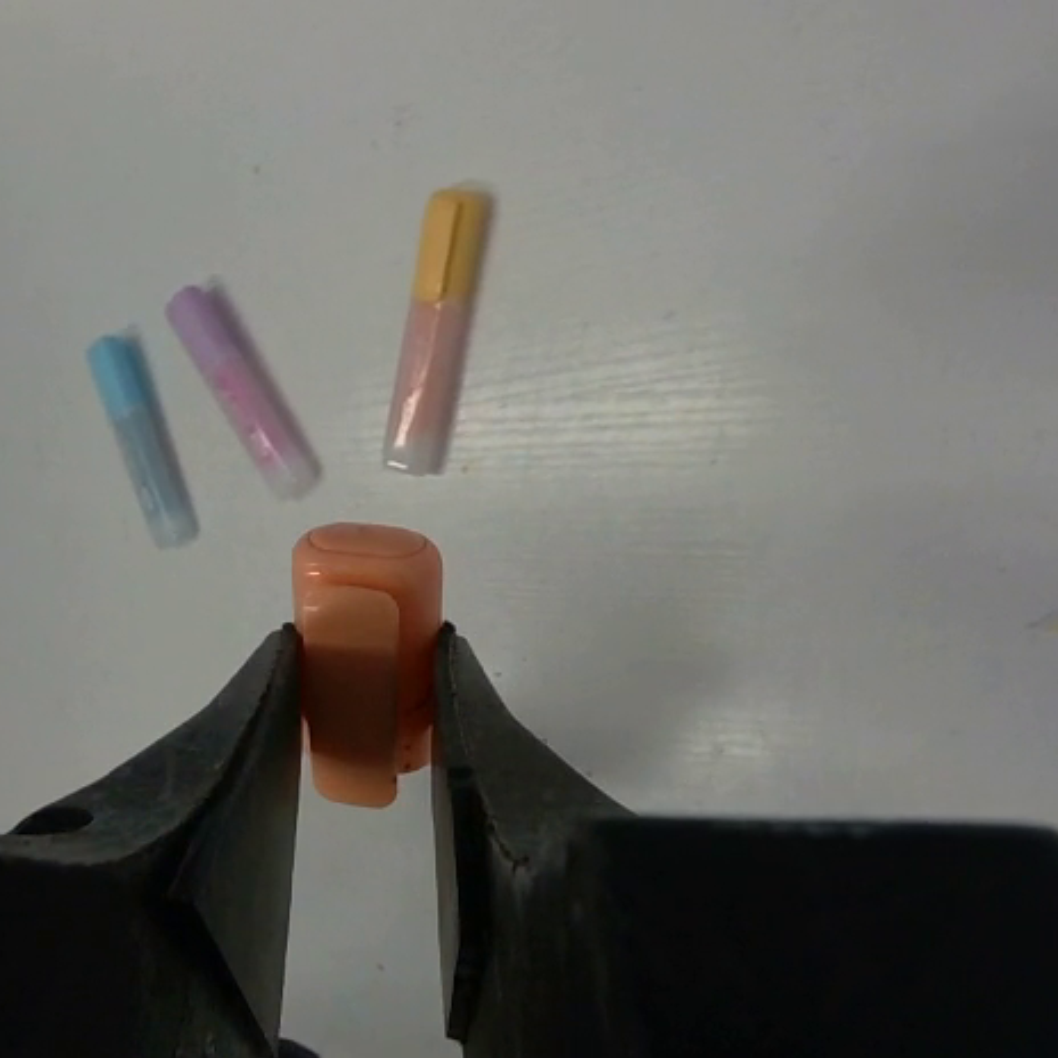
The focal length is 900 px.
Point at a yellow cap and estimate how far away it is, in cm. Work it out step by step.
Location: (448, 245)
Endpoints: (439, 301), (462, 189)
Size in pixels = √((462 − 439)² + (301 − 189)²) = 114 px
Physical size ≈ 4.5 cm
Distance = focal length × physical size / size in pixels = 900 × 4.5 / 114 = 35.5 cm
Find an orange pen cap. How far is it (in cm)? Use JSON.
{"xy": [365, 650], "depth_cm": 13.5}
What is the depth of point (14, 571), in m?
0.572
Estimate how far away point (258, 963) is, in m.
0.099
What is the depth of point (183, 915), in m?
0.067
